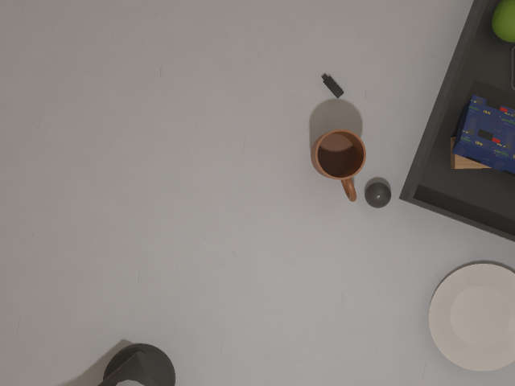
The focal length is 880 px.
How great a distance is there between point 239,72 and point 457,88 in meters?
0.33

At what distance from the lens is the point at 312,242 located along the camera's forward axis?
134.2cm

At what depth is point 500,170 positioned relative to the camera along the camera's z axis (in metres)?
1.26

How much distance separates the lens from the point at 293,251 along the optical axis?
1343mm

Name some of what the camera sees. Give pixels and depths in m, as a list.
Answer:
- mug [339, 158]: 1.334 m
- plug [332, 85]: 1.326 m

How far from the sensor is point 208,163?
1.34 metres

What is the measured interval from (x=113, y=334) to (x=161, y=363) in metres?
0.09

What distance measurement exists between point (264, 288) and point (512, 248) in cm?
38.5

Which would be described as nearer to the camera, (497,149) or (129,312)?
(497,149)

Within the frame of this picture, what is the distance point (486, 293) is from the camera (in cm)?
134.1

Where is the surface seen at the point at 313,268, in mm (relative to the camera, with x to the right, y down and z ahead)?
(86, 116, 1344)

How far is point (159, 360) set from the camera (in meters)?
1.31

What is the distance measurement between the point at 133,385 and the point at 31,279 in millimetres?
261

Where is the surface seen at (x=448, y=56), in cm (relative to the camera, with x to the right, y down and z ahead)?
(29.0, -20.7, 133.2)

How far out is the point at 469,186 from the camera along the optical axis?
4.384 ft

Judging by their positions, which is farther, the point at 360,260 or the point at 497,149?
the point at 360,260

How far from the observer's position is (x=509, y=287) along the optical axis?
1.33 meters
